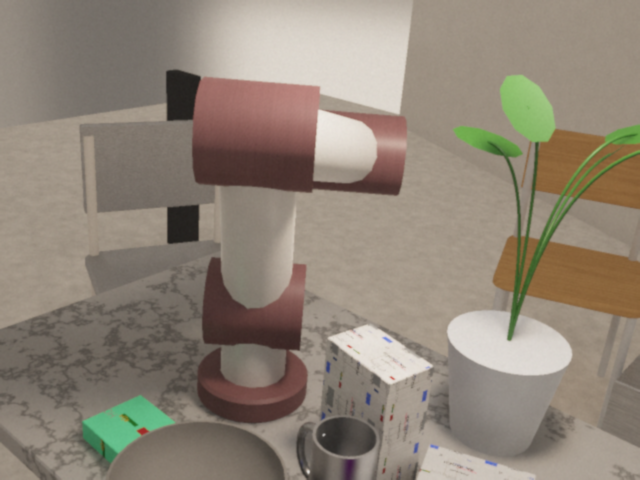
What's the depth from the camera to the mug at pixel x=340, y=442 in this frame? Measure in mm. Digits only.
773
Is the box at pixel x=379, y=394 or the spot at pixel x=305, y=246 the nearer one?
box at pixel x=379, y=394
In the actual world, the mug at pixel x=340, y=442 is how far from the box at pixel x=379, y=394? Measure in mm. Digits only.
71
